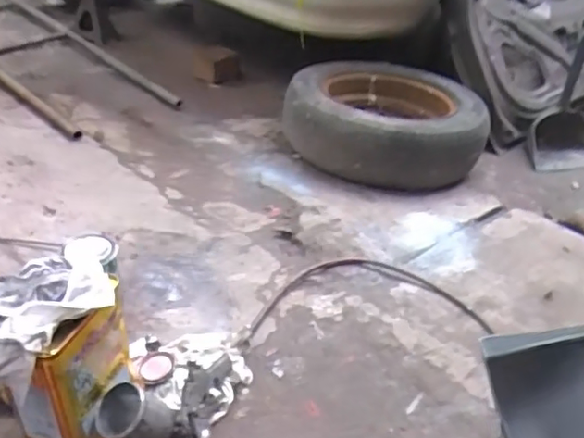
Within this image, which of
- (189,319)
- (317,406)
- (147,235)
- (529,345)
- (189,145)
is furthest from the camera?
(189,145)

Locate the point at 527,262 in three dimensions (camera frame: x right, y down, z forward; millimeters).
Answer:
(527, 97, 1321)

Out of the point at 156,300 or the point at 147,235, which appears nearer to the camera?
the point at 156,300

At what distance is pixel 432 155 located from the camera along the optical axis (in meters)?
1.510

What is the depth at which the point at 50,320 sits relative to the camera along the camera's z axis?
73.1 cm

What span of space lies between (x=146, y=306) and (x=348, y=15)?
1.143m

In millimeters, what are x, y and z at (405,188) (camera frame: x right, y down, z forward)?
(308, -83, 1597)

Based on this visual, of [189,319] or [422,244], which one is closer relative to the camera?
[189,319]

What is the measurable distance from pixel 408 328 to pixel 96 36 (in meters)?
1.753

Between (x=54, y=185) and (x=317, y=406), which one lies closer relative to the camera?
(x=317, y=406)

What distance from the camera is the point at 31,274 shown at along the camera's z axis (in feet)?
2.563

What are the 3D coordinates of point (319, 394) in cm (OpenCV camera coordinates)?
(4.8, 30.0, 101.1)

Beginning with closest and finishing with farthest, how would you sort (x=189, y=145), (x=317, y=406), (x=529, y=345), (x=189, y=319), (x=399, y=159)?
(x=529, y=345), (x=317, y=406), (x=189, y=319), (x=399, y=159), (x=189, y=145)

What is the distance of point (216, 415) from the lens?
3.079 feet

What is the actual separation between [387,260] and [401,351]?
0.260m

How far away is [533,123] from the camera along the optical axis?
185.5cm

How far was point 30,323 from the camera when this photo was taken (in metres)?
0.729

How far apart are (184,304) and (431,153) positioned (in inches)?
29.30

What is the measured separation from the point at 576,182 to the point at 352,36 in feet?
2.641

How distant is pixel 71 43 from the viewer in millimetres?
2185

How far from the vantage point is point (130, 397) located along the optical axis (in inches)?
34.22

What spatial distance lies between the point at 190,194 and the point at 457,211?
68.0 cm

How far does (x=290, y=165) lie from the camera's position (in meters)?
1.602
